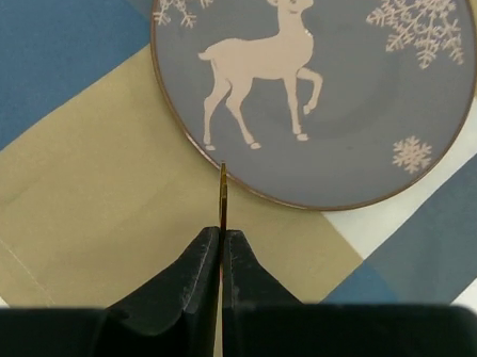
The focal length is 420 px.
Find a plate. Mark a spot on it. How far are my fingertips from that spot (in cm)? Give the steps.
Where the fingertips would meet: at (223, 238), depth ≈ 14.9 cm
Plate: at (318, 67), depth ≈ 27.3 cm
Ahead = object depth − fingertip depth = 27.3 − 14.9 = 12.4 cm
Right of the fingertips ≈ 5.8 cm
Down from the fingertips ≈ -9.8 cm
Total distance = √(ahead² + right² + down²) = √(12.4² + 5.8² + (-9.8)²) = 16.8 cm
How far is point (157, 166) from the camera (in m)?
0.258
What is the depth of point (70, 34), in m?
0.256
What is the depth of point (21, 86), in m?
0.250
